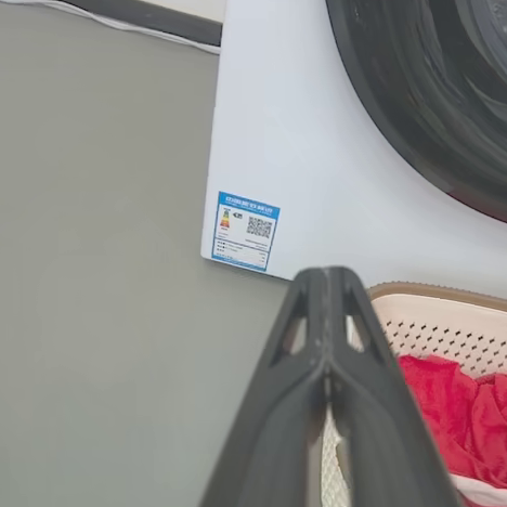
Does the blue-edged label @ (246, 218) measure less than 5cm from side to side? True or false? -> false
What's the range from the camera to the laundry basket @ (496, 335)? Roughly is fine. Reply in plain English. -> 55cm or so.
